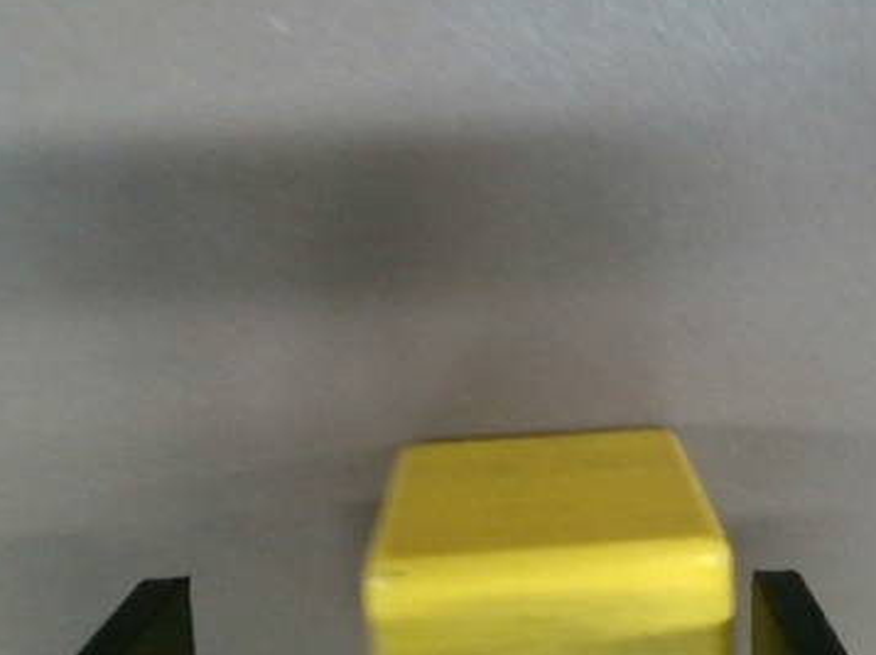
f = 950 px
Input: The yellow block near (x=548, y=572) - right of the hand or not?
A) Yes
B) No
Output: A) Yes
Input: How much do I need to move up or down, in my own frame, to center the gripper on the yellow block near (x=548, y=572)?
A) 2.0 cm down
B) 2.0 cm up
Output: B) 2.0 cm up
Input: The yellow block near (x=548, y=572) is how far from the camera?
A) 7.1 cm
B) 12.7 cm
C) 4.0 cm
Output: B) 12.7 cm
